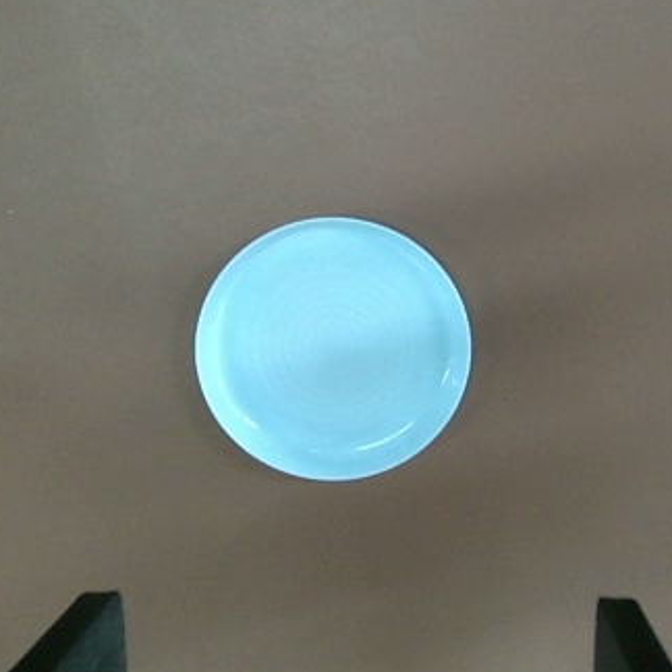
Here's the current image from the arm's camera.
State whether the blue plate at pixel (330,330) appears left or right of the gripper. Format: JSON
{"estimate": "left"}
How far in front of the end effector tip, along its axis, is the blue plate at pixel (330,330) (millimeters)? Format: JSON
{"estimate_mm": 395}
